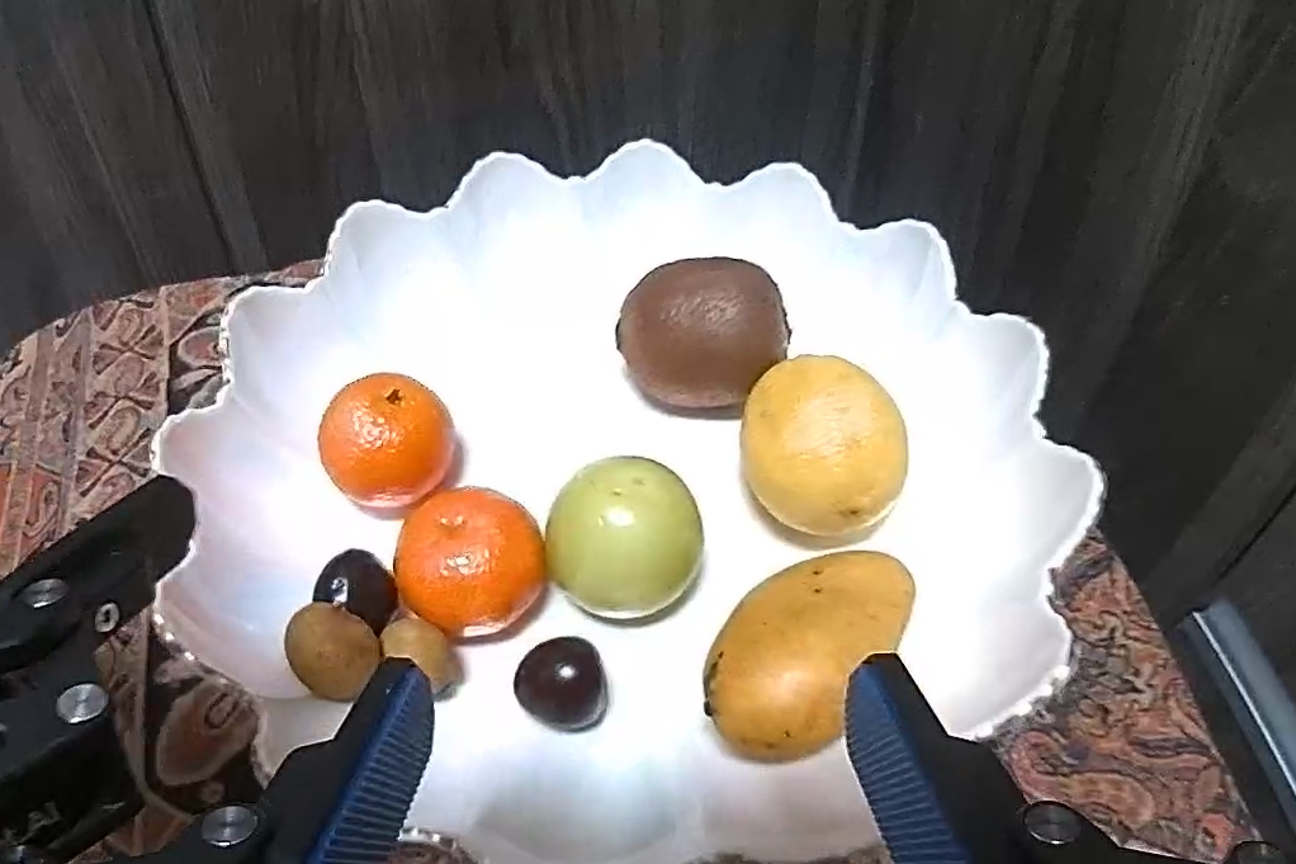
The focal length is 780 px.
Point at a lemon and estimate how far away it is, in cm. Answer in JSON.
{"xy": [824, 447], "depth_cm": 22.7}
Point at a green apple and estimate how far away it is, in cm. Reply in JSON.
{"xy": [625, 536], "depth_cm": 21.6}
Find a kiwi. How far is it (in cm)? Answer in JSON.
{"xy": [703, 334], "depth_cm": 26.6}
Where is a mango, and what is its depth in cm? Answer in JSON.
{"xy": [804, 650], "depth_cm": 18.5}
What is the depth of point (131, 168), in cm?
37.3
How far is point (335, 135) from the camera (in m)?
0.410
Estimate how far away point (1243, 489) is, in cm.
26.7
